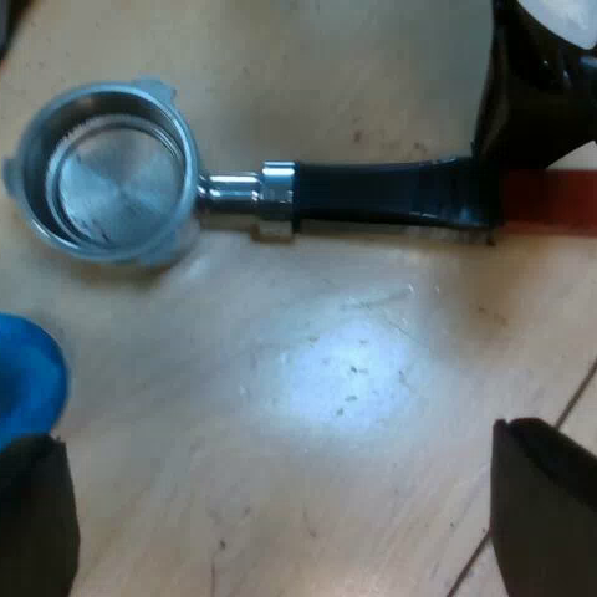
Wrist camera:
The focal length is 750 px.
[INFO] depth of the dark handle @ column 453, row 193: 26 centimetres
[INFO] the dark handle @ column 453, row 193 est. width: 2 centimetres
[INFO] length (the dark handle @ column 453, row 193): 7 centimetres
